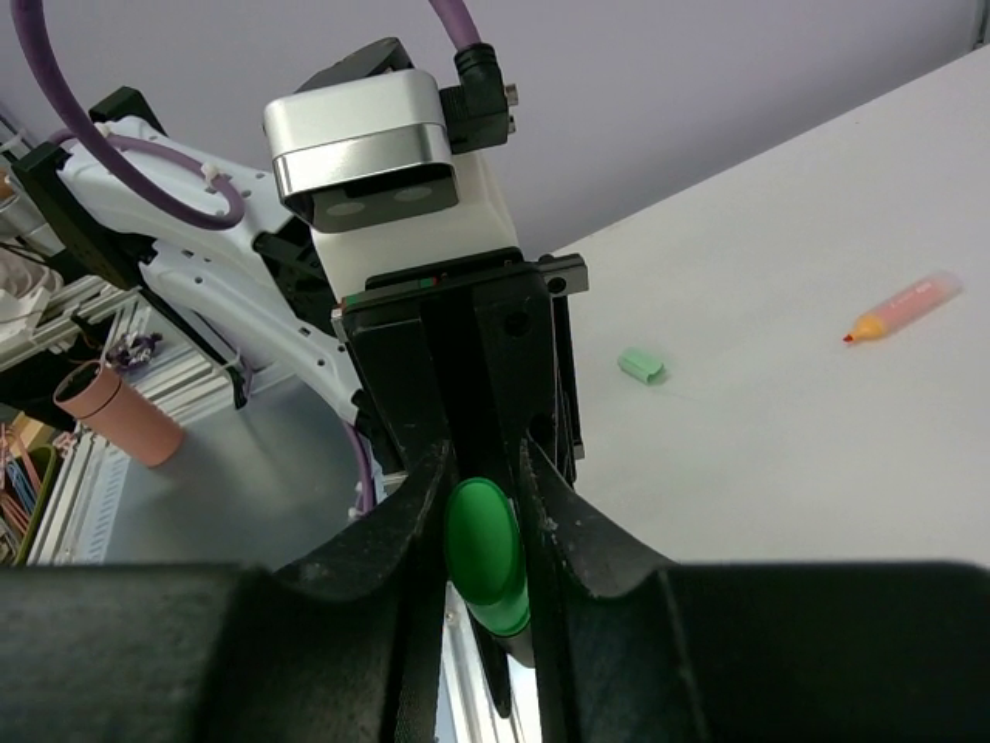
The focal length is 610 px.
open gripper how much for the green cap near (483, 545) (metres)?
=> ~0.015 metres.
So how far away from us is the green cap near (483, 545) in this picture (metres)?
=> ~0.121 metres.
